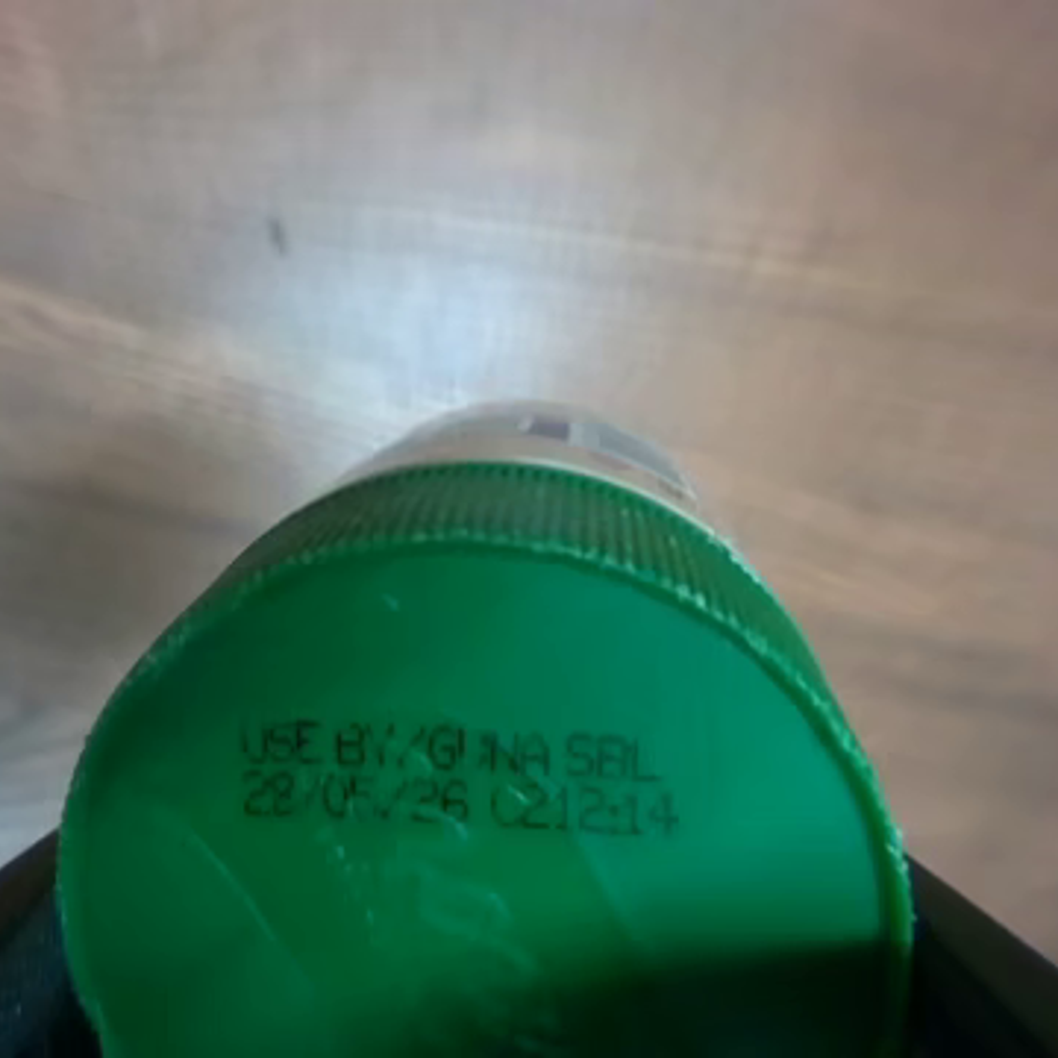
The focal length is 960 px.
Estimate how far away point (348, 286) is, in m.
0.399
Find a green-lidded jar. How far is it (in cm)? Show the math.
Pixel: (477, 821)
Edge pixels: (91, 732), (847, 729)
Size in the image = √((847 - 91)² + (732 - 729)²) = 756 px
Physical size ≈ 5.5 cm
Depth = focal length × physical size / size in the image = 960 × 5.5 / 756 = 7.0 cm
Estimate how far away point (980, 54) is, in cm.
46.7
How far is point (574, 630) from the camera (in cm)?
6.8
